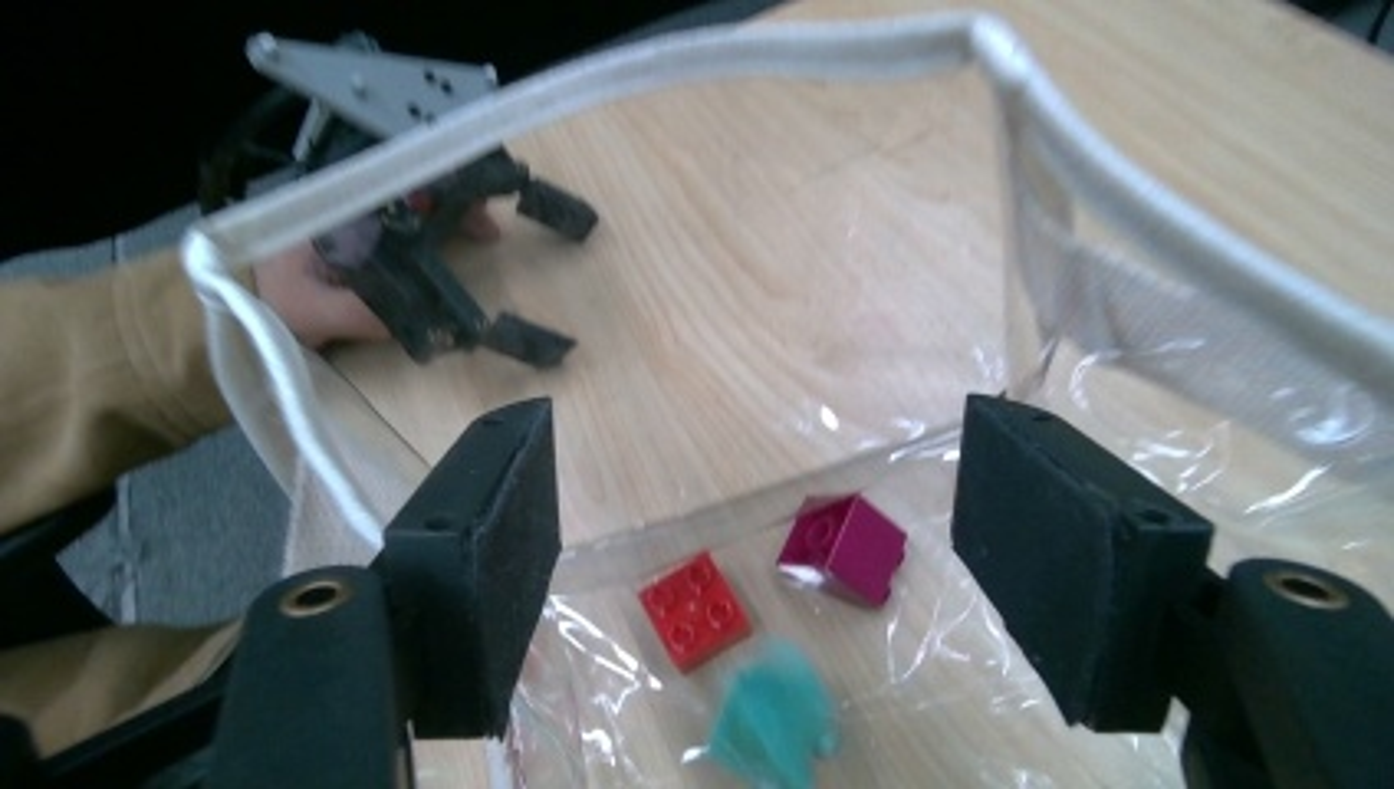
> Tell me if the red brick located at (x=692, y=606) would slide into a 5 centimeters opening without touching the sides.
yes
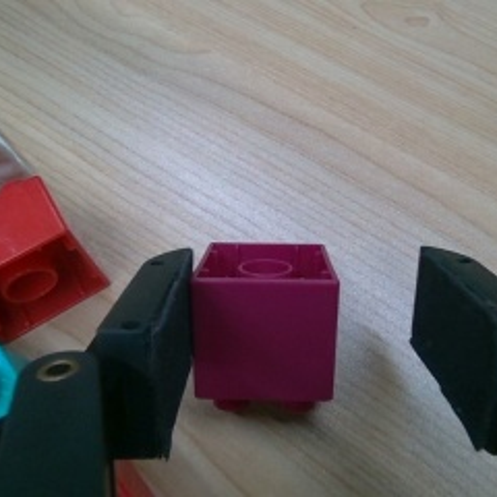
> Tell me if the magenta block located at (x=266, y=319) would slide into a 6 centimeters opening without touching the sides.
yes
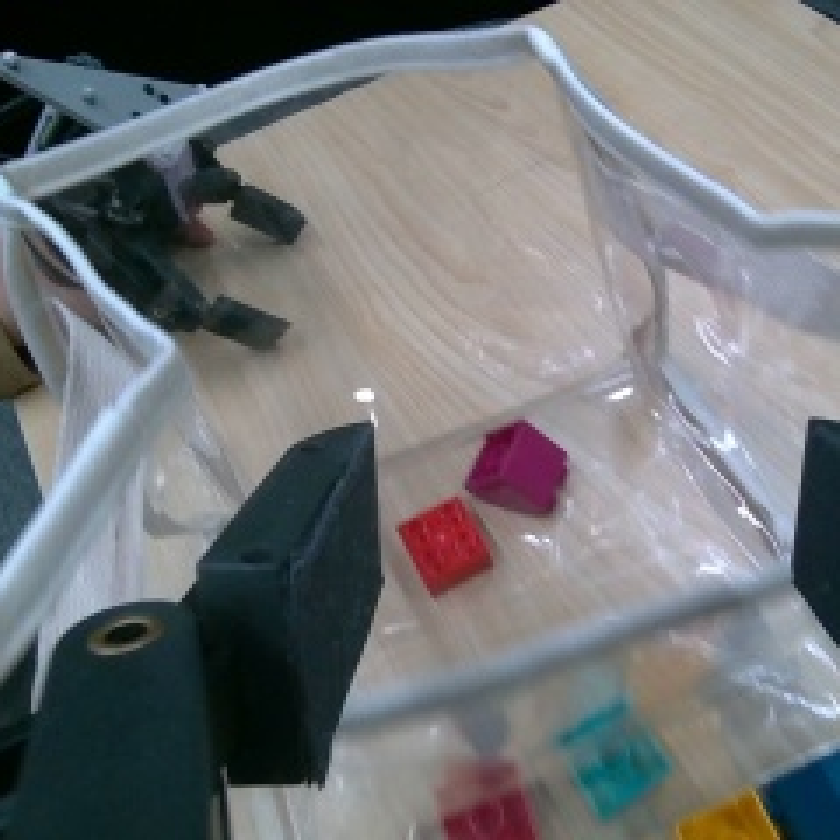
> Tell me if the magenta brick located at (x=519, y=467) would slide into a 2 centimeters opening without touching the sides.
no
